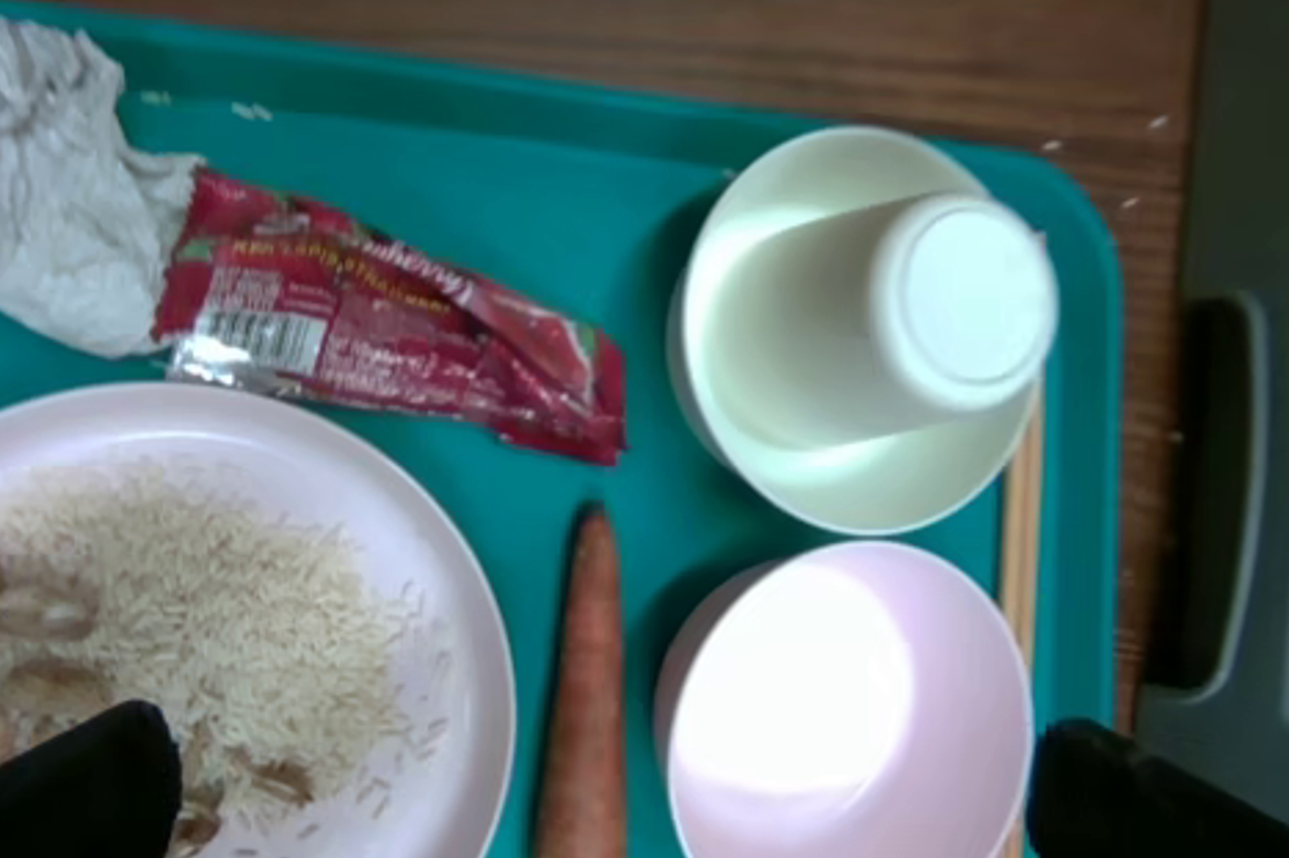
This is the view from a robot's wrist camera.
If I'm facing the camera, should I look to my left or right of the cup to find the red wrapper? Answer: right
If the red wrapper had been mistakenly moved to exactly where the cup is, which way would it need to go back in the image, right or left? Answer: left
